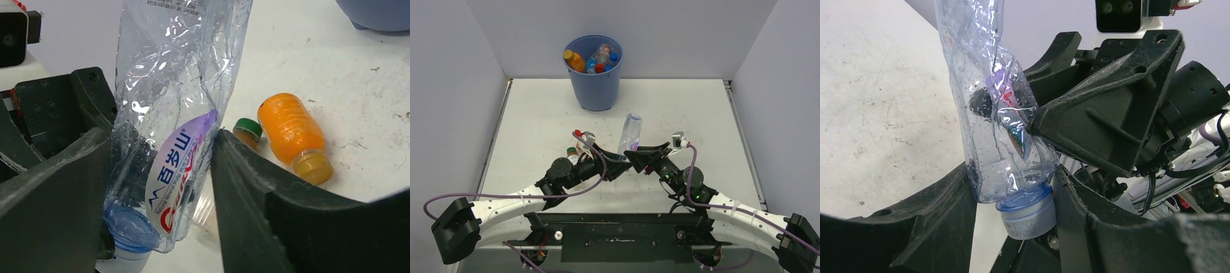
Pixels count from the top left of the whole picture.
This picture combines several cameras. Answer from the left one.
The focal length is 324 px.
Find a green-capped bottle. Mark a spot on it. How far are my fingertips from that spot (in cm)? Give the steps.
Where the fingertips would meet: at (160, 135), depth ≈ 14.9 cm
Green-capped bottle: at (247, 130), depth ≈ 45.8 cm
Forward = object depth - fingertip depth = 45.8 - 14.9 = 30.9 cm
Right of the fingertips ≈ 11.9 cm
Down from the fingertips ≈ 3.1 cm
Distance = √(forward² + right² + down²) = √(30.9² + 11.9² + 3.1²) = 33.3 cm
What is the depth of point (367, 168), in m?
0.354
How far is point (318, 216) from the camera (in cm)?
4.5
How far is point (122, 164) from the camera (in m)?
0.141
